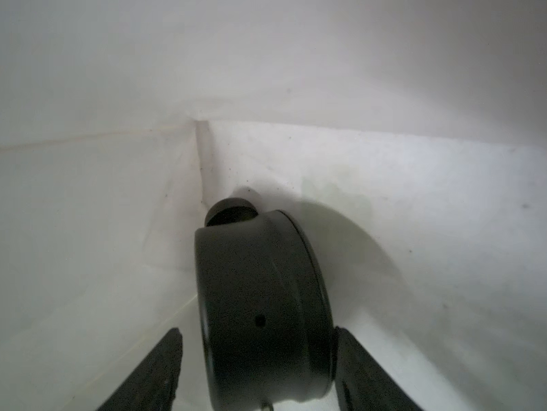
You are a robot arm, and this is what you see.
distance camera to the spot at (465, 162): 2.7 inches
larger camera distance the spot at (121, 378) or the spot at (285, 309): the spot at (121, 378)
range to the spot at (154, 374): 2.7 inches
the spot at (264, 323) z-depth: 3.3 inches
